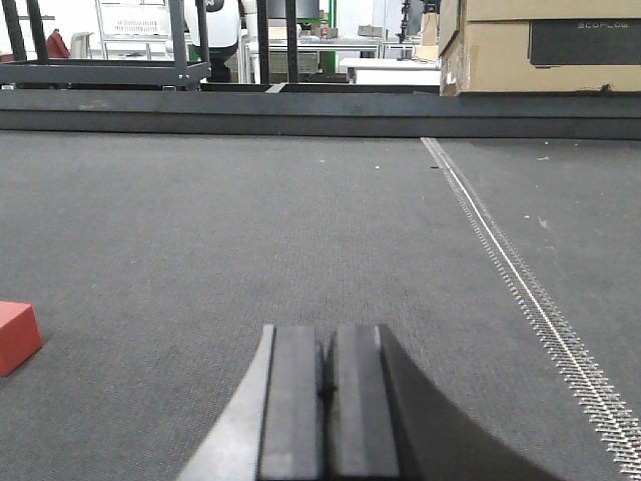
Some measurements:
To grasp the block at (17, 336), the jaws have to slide left.
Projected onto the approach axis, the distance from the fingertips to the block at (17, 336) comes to 7.0 in.
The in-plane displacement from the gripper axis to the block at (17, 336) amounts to 7.7 in left and 4.5 in down.
